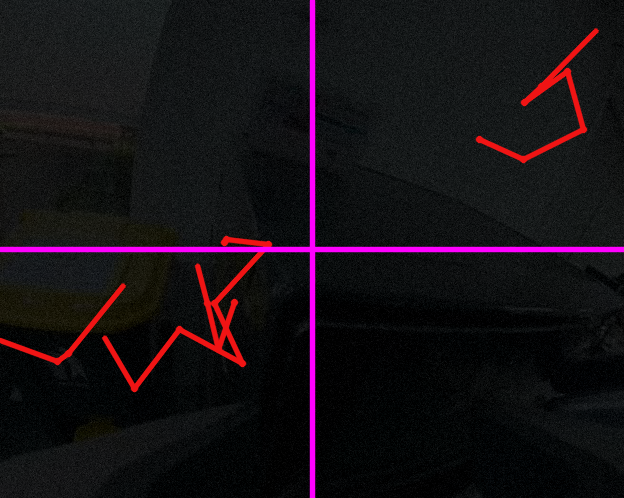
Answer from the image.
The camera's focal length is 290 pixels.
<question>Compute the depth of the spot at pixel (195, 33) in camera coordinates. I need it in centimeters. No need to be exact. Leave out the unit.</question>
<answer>61</answer>
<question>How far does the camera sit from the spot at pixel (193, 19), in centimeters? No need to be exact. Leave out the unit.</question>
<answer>59</answer>
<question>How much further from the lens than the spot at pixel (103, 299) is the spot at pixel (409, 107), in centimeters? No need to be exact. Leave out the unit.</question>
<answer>48</answer>
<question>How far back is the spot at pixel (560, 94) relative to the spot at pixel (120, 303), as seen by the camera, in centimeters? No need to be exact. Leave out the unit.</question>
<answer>68</answer>
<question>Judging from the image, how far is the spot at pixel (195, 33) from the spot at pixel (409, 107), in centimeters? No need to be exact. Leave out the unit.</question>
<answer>70</answer>
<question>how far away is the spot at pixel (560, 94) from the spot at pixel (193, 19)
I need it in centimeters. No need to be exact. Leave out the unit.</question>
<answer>175</answer>
